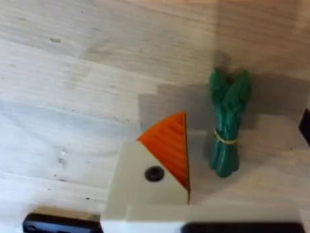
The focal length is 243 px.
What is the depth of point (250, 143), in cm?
23.2
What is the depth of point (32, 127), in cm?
21.8
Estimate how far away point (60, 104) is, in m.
0.208
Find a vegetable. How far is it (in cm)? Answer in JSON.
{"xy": [226, 123], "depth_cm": 20.2}
